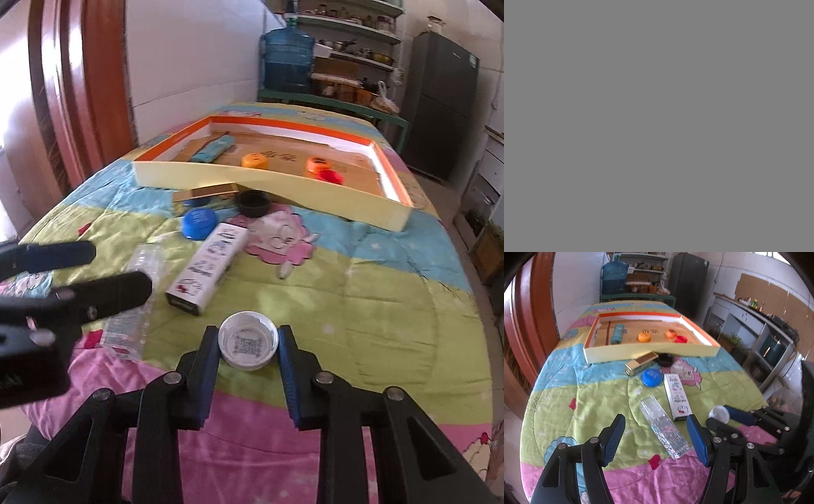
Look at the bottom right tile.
Is it the colourful quilt seen at (591, 391) or the red lid seen at (681, 339) that's closer to the camera?
a) the red lid
b) the colourful quilt
Answer:
b
I need the depth offset of the teal box seen at (617, 333) relative to the yellow tray seen at (651, 351), please.
a) 0.02 meters
b) 0.04 meters
Answer:
b
need distance the teal box seen at (617, 333) to the colourful quilt seen at (591, 391)
a) 0.43 meters
b) 0.16 meters
c) 0.71 meters
d) 0.26 meters
Answer:
b
Which is the closer of the two, the black lid seen at (665, 360) or the gold box seen at (640, 365)?
a) the black lid
b) the gold box
Answer:
b
